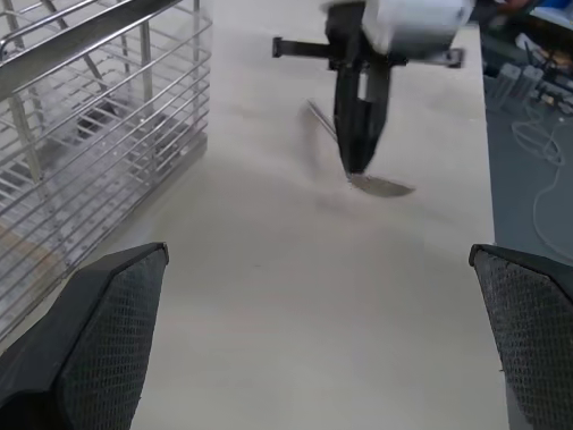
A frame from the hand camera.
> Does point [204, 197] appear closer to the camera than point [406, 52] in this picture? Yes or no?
No
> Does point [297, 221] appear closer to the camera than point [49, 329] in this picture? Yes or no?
No
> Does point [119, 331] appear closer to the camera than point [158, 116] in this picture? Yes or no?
Yes
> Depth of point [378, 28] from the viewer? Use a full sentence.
The camera sees point [378, 28] at a depth of 0.226 metres.
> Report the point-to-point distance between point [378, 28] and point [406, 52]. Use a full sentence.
Point [406, 52] lies at a distance from point [378, 28] of about 0.019 metres.
